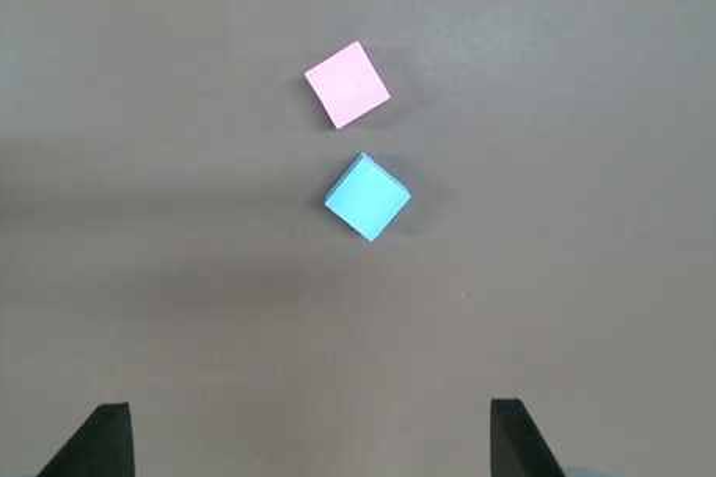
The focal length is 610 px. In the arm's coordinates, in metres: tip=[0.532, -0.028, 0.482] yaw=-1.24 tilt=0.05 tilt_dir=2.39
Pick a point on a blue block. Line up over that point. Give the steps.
Blue block: pixel (368, 196)
Spot straight below the gripper: (354, 191)
Error right in the picture ≈ 0.012 m
Error up in the picture ≈ -0.005 m
Picture right, in the arm's axes = (cos(yaw), sin(yaw)) = (cos(-1.24), sin(-1.24)) = (0.325, -0.946)
Picture up, in the arm's axes = (-sin(yaw), cos(yaw)) = (0.946, 0.325)
Move = error right · picture right + error up · picture up = 0.012 · (0.325, -0.946) + (-0.005) · (0.946, 0.325) = (-0.001, -0.013) m
Goal = tip + move = (0.532, -0.028) + (-0.001, -0.013) = (0.531, -0.041) m
Length of the move = √((-0.001)² + (-0.013)²) = 0.013 m
Lined up to begin with (within 0.02 m)? 0.013 < 0.02, so yes
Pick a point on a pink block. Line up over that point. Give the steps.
Pink block: pixel (346, 82)
Spot straight below the gripper: (354, 191)
Error right in the picture ≈ -0.008 m
Error up in the picture ≈ 0.104 m
Picture right, in the arm's axes = (cos(yaw), sin(yaw)) = (cos(-1.24), sin(-1.24)) = (0.325, -0.946)
Picture up, in the arm's axes = (-sin(yaw), cos(yaw)) = (0.946, 0.325)
Move = error right · picture right + error up · picture up = -0.008 · (0.325, -0.946) + 0.104 · (0.946, 0.325) = (0.096, 0.041) m
Goal = tip + move = (0.532, -0.028) + (0.096, 0.041) = (0.628, 0.013) m
Length of the move = √(0.096² + 0.041²) = 0.104 m
Lined up to begin with (within 0.02 m)? 0.104 ≥ 0.02, so no
